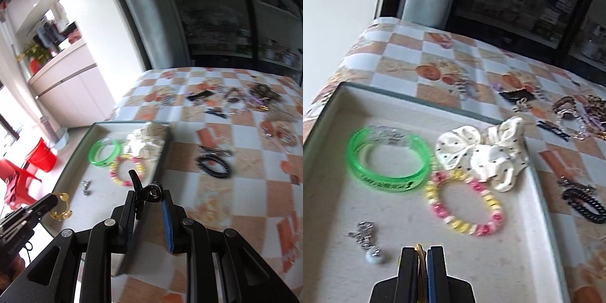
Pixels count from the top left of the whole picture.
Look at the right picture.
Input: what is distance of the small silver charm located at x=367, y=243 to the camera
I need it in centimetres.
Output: around 20.0 cm
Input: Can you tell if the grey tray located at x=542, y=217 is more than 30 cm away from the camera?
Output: no
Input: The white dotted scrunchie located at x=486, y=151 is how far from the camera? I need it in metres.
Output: around 0.281 m
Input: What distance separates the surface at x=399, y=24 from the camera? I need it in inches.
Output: around 24.7 in
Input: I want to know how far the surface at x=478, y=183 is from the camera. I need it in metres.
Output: around 0.286 m
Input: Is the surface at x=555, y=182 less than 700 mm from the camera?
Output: yes
